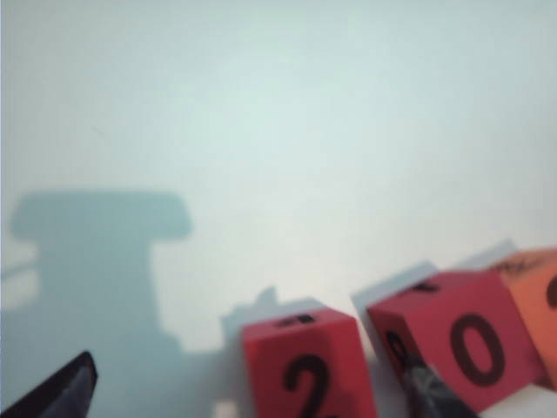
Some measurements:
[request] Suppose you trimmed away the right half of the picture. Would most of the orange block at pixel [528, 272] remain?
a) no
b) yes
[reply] a
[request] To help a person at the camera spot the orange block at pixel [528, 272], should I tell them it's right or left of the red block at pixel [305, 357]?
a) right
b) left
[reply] a
